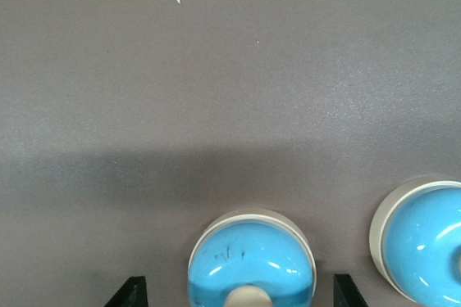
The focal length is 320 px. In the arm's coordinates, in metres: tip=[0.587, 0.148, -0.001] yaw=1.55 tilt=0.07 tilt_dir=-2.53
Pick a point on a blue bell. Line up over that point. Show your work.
Blue bell: pixel (252, 282)
Spot straight below the gripper: (240, 281)
Error right in the image ≈ 0.009 m
Error up in the image ≈ 0.016 m
Image right, in the arm's axes = (cos(yaw), sin(yaw)) = (cos(1.55), sin(1.55)) = (0.021, 1.000)
Image up, in the arm's axes = (-sin(yaw), cos(yaw)) = (-1.000, 0.021)
Move = error right × image right + error up × image up = 0.009 × (0.021, 1.000) + 0.016 × (-1.000, 0.021) = (-0.016, 0.009) m
New position = tip + move = (0.587, 0.148) + (-0.016, 0.009) = (0.571, 0.157) m
Length of the move = √((-0.016)² + 0.009²) = 0.018 m
Already lined up (within 0.02 m)? 0.018 < 0.02, so yes
